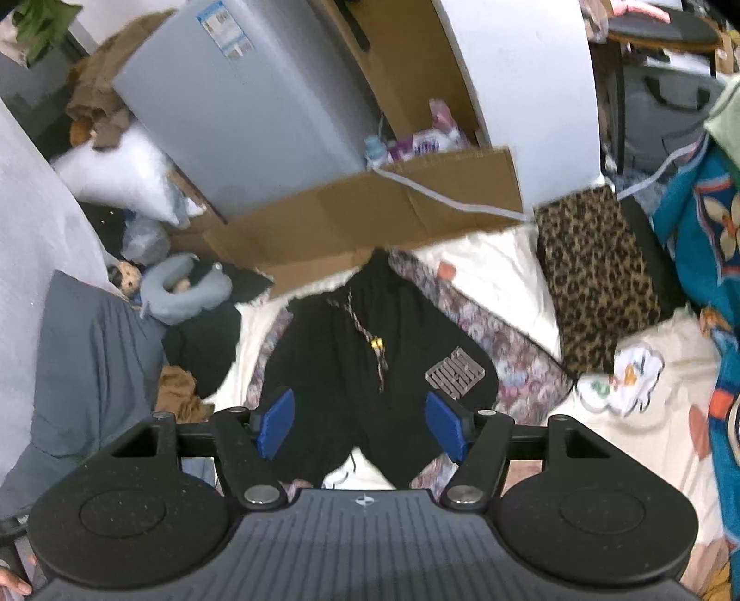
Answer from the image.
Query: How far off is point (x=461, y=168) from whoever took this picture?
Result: 61.8 centimetres.
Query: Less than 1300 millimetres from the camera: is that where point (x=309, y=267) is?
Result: Yes.
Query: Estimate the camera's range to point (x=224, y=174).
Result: 79.3 centimetres.
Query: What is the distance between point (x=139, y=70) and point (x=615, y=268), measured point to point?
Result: 108.8 centimetres.
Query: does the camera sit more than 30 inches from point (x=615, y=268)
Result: No.
